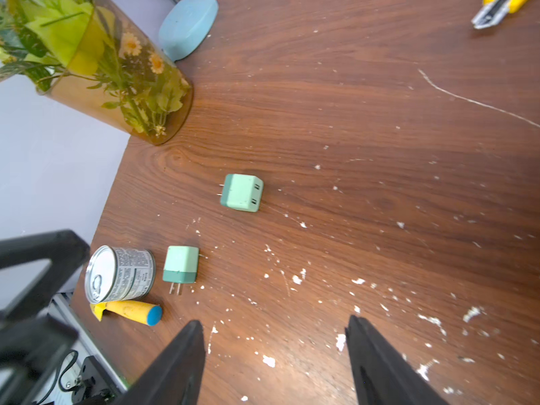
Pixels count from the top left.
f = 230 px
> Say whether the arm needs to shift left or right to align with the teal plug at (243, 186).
Hmm, left.
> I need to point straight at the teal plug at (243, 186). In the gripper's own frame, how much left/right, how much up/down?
Move the gripper 3.4 cm left and 2.7 cm down.
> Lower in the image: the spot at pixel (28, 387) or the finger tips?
In the image, the spot at pixel (28, 387) appears lower than the finger tips.
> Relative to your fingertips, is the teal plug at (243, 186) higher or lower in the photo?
In the photo, the teal plug at (243, 186) appears higher than the fingertips.
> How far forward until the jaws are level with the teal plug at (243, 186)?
About 21.5 cm, forward only.
